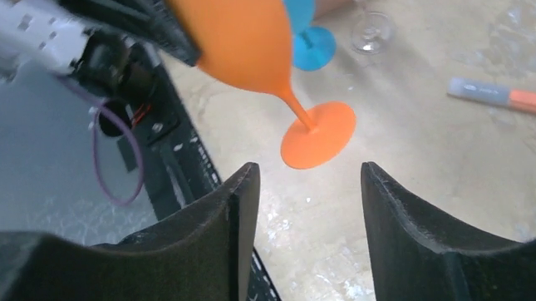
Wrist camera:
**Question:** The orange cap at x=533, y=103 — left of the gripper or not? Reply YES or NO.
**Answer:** NO

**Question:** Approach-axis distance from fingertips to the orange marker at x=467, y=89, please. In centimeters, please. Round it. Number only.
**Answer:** 24

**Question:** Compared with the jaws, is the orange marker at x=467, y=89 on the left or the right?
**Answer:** right

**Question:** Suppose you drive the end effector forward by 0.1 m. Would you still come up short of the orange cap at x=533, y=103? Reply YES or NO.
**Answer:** YES

